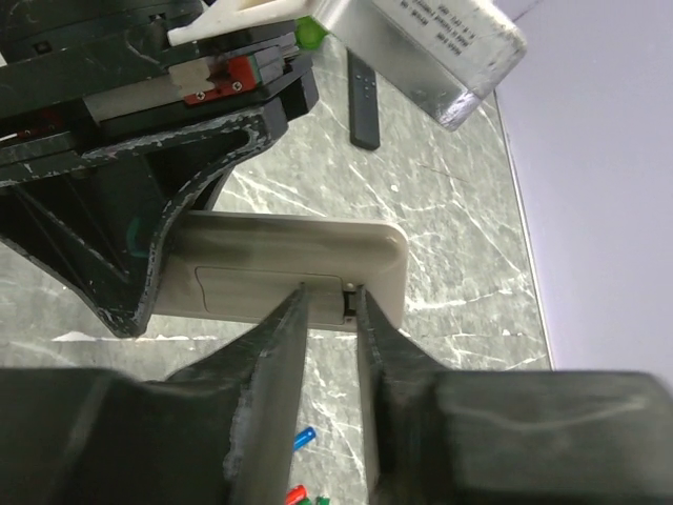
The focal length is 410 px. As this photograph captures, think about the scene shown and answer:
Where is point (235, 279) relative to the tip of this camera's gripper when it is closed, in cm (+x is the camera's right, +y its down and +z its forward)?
(-3.5, -0.8, 0.4)

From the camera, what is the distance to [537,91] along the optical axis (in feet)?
2.304

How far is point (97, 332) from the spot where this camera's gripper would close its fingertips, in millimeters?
219

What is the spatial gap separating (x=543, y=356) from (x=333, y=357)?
1.207 ft

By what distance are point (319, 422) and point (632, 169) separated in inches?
21.32

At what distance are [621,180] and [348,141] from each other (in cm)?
40.3

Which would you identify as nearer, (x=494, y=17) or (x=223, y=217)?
(x=494, y=17)

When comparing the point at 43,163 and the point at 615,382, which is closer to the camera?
the point at 615,382

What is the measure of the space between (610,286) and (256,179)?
0.513 metres

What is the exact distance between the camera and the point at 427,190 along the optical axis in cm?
54.6

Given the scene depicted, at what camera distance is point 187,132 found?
0.330ft

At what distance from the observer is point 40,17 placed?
0.321ft

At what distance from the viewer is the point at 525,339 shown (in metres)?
0.585

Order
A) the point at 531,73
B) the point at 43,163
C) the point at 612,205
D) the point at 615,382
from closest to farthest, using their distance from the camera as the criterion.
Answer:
the point at 615,382 → the point at 43,163 → the point at 612,205 → the point at 531,73

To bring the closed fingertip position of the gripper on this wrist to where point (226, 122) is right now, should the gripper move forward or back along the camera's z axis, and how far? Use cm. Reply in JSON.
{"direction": "back", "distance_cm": 5.0}

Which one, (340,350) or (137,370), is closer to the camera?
(137,370)

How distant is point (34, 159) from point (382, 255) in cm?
10.5

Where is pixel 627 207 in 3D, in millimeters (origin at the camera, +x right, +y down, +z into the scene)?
(397, -59, 573)

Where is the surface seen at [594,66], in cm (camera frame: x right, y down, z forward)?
(38.4, -28.1, 62.6)

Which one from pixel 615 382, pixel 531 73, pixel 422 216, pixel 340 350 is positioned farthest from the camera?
pixel 531 73

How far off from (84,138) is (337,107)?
0.410 metres

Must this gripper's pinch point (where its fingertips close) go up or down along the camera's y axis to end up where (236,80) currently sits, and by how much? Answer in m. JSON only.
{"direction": "up", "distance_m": 0.060}

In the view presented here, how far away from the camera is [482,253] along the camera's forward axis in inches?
22.82

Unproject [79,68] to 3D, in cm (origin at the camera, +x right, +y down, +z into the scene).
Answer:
(-6.1, -4.1, 9.3)

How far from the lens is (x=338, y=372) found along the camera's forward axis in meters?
0.391

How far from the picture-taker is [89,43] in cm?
9.0

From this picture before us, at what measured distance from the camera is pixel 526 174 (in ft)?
2.311
